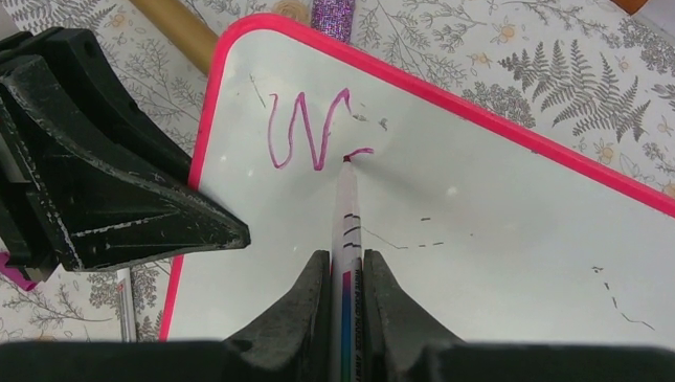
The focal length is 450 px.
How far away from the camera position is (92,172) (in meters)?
0.205

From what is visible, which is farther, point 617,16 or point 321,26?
point 617,16

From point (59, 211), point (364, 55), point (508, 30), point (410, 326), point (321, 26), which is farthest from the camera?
point (508, 30)

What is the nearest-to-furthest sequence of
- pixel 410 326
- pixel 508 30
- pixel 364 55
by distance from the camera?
pixel 410 326 < pixel 364 55 < pixel 508 30

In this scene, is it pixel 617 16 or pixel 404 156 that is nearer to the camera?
pixel 404 156

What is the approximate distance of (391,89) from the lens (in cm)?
18.1

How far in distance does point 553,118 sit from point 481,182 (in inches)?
11.73

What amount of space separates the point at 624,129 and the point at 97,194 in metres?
0.457

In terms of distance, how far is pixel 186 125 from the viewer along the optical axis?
0.417m

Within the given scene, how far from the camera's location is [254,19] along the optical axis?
0.601ft

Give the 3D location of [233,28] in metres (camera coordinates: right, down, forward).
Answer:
(-0.042, -0.066, 0.188)

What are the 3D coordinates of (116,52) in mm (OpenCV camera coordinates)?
(-207, -129, 432)

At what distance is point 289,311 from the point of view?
9.2cm

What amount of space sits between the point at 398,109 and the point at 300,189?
61 mm

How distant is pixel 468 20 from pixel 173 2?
0.932ft

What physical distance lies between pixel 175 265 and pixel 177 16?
0.833 feet

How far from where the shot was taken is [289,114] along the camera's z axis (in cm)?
19.8

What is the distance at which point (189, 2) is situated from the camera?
1.472ft

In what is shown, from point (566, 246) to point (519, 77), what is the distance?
0.990 ft

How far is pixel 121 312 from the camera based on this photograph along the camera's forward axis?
1.205 feet

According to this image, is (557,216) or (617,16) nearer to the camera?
(557,216)

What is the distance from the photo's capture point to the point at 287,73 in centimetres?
19.0

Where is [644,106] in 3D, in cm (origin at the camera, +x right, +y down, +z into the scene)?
(30.7, -8.5, 44.4)
